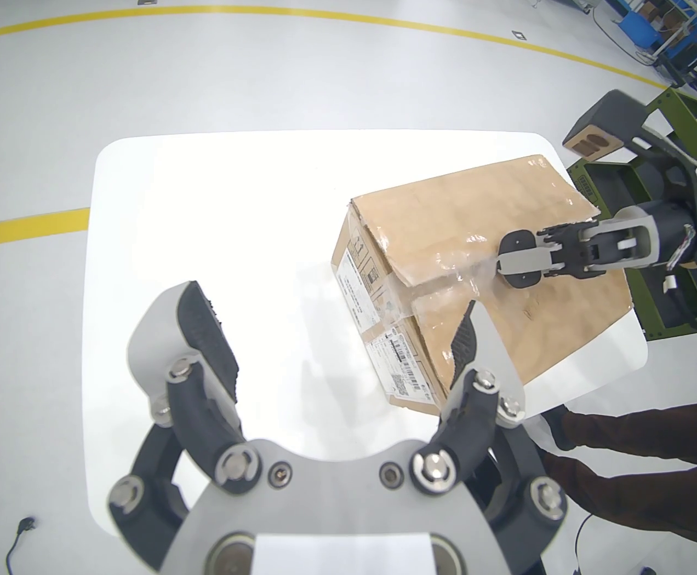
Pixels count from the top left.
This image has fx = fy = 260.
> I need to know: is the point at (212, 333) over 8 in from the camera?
No
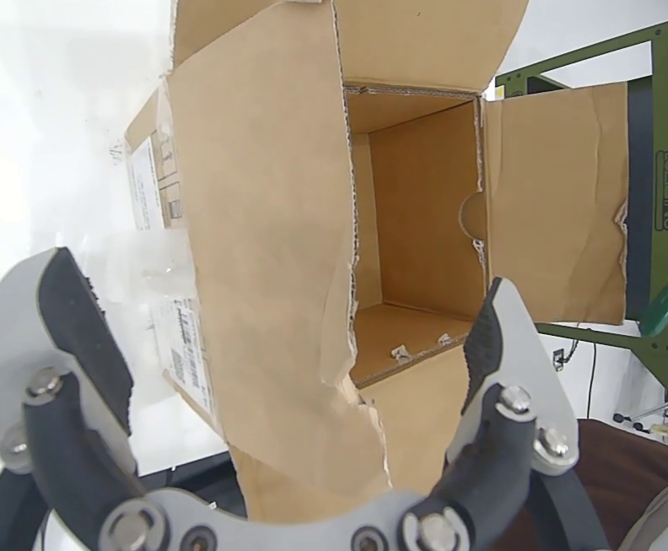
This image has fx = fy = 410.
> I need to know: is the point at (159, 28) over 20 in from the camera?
No
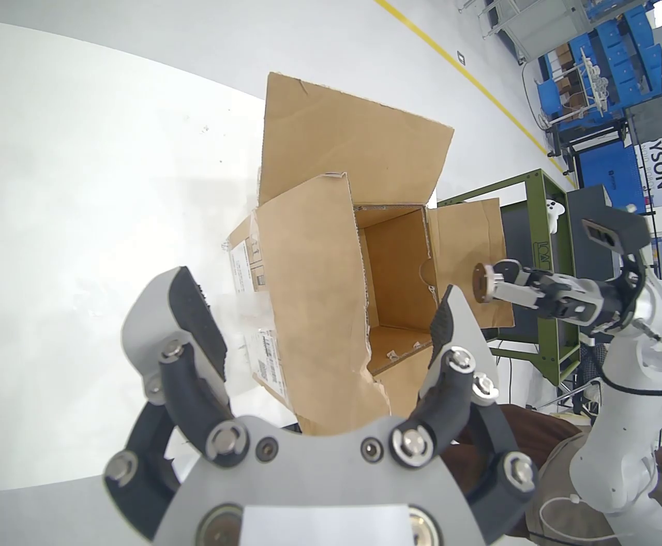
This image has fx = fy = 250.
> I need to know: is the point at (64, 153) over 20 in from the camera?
No
